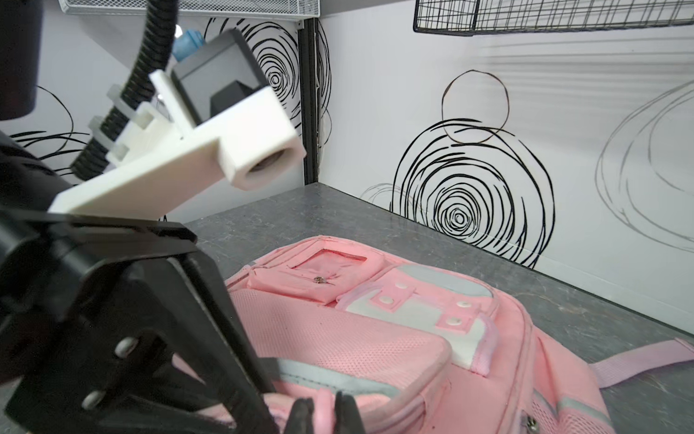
For this image, determine the depth of pixel column 105, row 281. (in m) Roughly is fine.
Answer:
0.09 m
At what distance from the camera does pixel column 560, row 400 appear in m? Roughly is fine.
Answer:
0.24 m
Range to pixel column 224, row 137 in m? Roughly is fine.
Answer:
0.11 m
Please tell me whether pixel column 621, row 66 or pixel column 497, row 227 is farther from the camera.
Answer:
Pixel column 497, row 227
Now find how far pixel column 621, row 66 is from pixel column 477, row 384. (in m) Roughly is fine.
Answer:
0.45 m
Which has the larger distance to the camera, pixel column 477, row 384 or pixel column 602, row 293?
Answer:
Pixel column 602, row 293
Distance between pixel column 560, row 400 and pixel column 497, row 227 please
(in m) Roughly is fine.
Answer:
0.38 m
